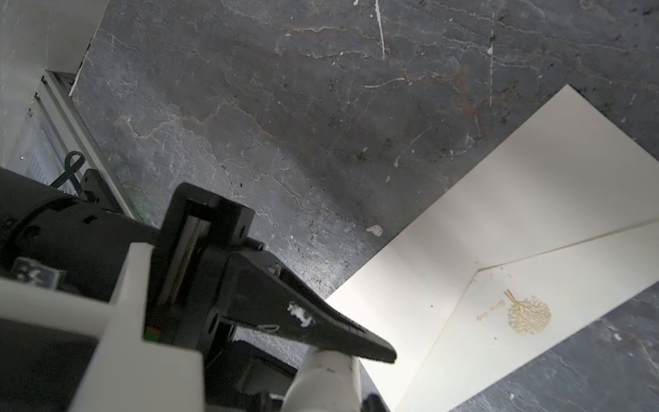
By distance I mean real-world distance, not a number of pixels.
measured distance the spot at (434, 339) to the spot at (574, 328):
3.2 inches
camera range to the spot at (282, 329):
4.8 inches
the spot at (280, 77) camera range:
12.6 inches
